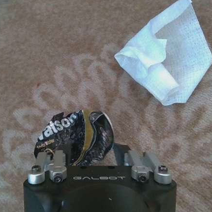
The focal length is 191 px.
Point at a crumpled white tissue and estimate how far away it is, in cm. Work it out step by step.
Pixel: (168, 66)
Opposite edges: (142, 86), (201, 27)
Size in pixels = sqrt((201 - 142)**2 + (86 - 27)**2) = 83 px
True size ~ 10.3 cm
Distance from the camera = focal length * true size / size in pixels = 191 * 10.3 / 83 = 23.7 cm
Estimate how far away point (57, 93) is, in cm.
30.0
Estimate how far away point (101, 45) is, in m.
0.319
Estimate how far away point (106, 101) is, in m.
0.273
